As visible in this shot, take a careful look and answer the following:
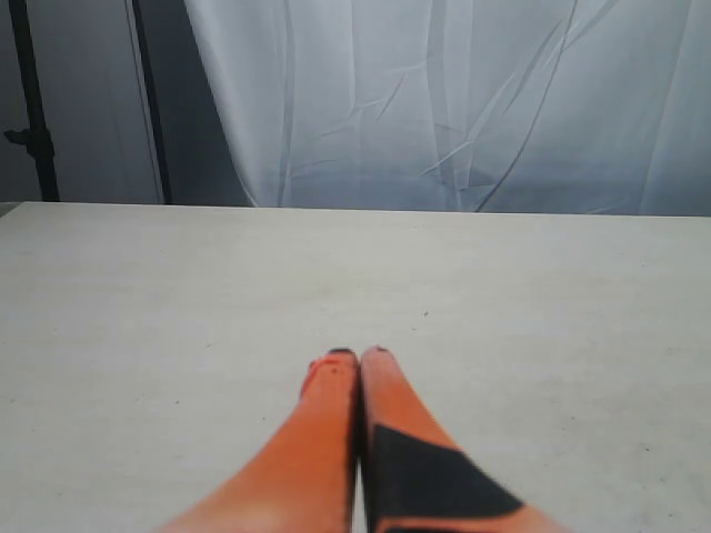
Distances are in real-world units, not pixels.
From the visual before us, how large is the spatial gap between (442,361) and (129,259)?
1.121 ft

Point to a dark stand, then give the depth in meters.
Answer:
(28, 100), 0.702 meters

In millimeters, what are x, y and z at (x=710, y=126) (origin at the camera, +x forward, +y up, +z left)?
(702, 148, -453)

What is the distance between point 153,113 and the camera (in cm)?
100.2

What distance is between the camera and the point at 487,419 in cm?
38.1

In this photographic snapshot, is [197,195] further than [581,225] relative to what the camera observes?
Yes

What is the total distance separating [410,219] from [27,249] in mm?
427

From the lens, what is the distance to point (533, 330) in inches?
18.63

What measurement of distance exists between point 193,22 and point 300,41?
0.132m

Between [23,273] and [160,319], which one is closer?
[160,319]

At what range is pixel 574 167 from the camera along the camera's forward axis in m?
0.732

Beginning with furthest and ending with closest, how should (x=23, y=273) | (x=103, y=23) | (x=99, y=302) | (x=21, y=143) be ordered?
(x=103, y=23) > (x=21, y=143) > (x=23, y=273) > (x=99, y=302)

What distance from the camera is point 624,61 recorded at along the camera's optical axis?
67.1 centimetres

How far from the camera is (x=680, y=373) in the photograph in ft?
1.399

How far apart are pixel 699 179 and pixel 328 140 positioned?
0.497 metres

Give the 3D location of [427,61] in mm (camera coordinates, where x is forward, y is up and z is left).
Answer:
(686, 226, -92)

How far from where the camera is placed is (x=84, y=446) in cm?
35.3

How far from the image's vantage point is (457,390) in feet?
1.328
